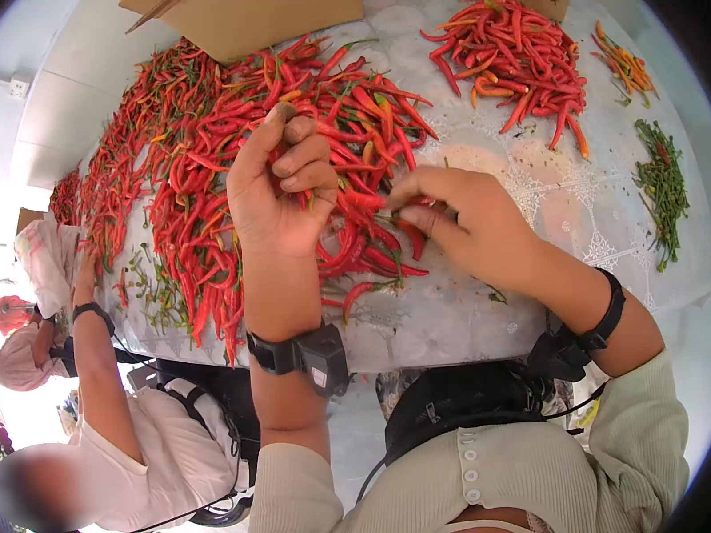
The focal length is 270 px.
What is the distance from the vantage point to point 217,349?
326 mm

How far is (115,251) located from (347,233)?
1.713ft

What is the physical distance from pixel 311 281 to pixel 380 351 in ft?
0.359

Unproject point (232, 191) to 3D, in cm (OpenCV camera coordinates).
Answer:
(-8.2, -5.1, 16.5)

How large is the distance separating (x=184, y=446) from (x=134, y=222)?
47.6 cm

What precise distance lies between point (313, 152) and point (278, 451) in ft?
0.897

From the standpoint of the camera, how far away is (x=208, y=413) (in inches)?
19.90

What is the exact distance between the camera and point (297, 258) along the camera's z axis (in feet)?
0.654

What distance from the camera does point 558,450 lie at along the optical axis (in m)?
0.146

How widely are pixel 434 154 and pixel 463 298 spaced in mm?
148

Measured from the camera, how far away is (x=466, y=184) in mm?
163

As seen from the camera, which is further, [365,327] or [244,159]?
[365,327]

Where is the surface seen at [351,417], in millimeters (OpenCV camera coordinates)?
(-6, 651, 1049)

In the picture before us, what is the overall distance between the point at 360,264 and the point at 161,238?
30.8 centimetres

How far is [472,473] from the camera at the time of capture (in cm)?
17.2

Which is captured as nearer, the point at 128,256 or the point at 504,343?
the point at 504,343

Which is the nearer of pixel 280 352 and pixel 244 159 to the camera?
pixel 244 159

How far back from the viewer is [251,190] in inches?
6.48

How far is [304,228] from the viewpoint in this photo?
19.5 centimetres

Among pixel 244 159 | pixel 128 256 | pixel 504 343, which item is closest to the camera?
pixel 244 159

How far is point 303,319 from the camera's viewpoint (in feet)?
0.720

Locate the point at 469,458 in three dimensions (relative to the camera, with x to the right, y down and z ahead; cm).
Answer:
(10.9, 17.2, 18.8)

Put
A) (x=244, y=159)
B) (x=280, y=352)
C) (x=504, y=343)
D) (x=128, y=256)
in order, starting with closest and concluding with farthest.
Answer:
(x=244, y=159), (x=280, y=352), (x=504, y=343), (x=128, y=256)
